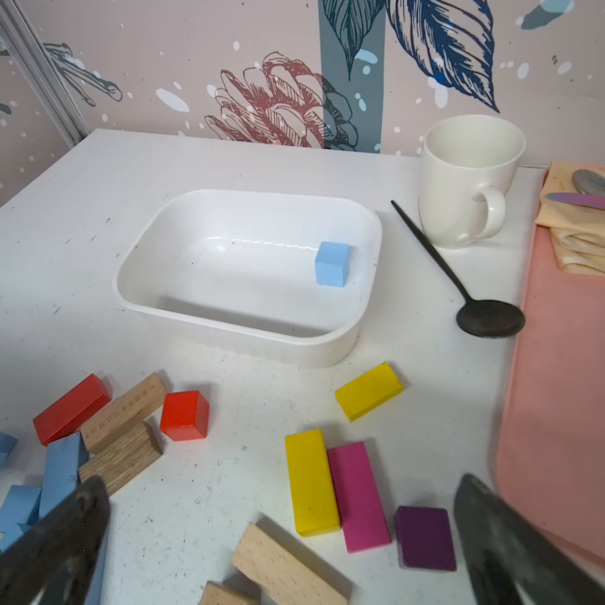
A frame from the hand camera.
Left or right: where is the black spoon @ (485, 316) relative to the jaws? right
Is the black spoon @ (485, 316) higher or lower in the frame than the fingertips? higher
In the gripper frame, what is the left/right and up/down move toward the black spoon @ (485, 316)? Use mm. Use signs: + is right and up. (173, -60)
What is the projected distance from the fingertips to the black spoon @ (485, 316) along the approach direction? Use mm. 198
